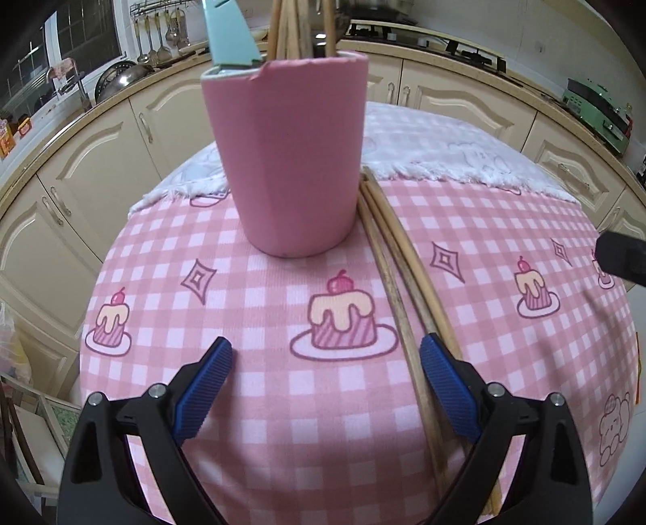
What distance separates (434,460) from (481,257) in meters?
0.134

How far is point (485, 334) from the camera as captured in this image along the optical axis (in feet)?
0.399

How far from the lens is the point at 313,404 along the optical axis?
4.13 inches

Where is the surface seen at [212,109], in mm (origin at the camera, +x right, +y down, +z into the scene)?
(-49, -70, 83)

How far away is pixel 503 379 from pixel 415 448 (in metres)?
0.065

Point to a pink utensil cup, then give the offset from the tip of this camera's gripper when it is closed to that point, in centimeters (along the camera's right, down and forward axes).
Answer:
(292, 161), offset (-1.4, -8.1, -3.3)

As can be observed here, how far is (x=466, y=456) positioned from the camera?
0.271ft

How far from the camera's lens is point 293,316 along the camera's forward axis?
0.131 meters

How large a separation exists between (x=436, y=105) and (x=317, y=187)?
70.7cm

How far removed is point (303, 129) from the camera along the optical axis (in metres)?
0.086

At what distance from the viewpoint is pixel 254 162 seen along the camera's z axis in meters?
0.098

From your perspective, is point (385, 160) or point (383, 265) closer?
point (383, 265)

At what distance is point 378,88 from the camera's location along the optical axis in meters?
0.607

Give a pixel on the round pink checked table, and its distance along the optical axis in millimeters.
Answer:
(250, 404), 104 millimeters

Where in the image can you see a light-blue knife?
(229, 32)

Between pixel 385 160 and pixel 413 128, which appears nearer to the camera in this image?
pixel 385 160

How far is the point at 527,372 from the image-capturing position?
10.5 centimetres

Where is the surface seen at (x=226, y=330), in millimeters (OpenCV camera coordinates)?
(-54, 33, 125)

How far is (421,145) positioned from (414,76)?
0.529m

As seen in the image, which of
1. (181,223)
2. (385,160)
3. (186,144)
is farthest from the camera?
(186,144)
